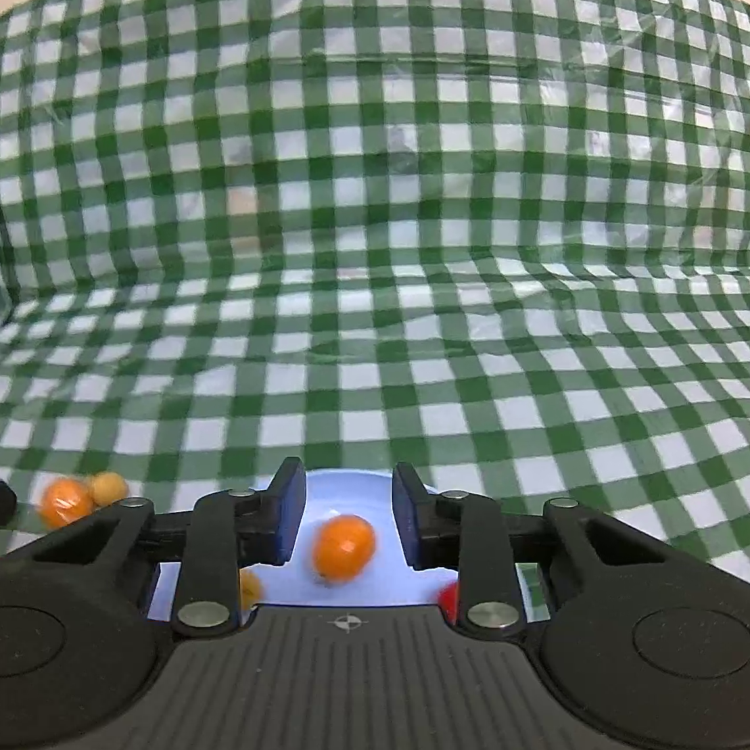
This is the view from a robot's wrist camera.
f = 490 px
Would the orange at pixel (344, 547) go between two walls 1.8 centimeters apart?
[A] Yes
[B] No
B
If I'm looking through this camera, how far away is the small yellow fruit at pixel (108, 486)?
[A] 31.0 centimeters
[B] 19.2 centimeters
A
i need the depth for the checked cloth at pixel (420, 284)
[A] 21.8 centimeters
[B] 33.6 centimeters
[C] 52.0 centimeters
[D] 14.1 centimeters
C
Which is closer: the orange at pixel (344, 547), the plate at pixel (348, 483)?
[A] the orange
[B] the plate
A
